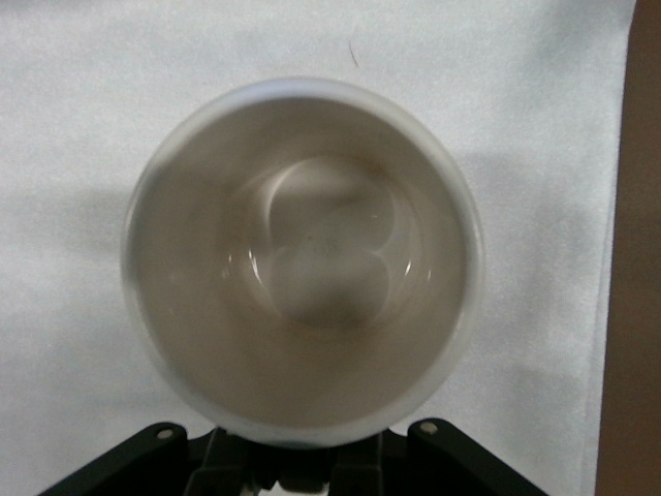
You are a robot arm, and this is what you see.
[request] Let's figure out how wide the white mug is. (in mm) Number only.
[reply] 113
